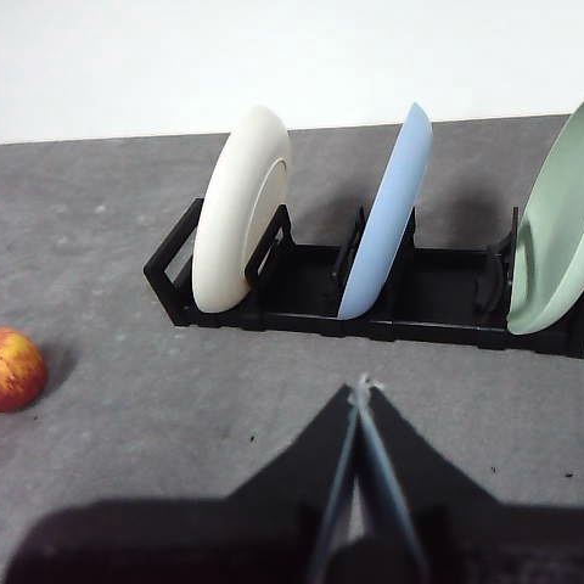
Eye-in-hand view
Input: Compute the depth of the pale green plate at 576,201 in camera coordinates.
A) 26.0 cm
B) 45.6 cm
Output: B
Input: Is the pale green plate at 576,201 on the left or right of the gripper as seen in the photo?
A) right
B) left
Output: A
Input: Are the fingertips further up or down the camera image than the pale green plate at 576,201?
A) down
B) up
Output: A
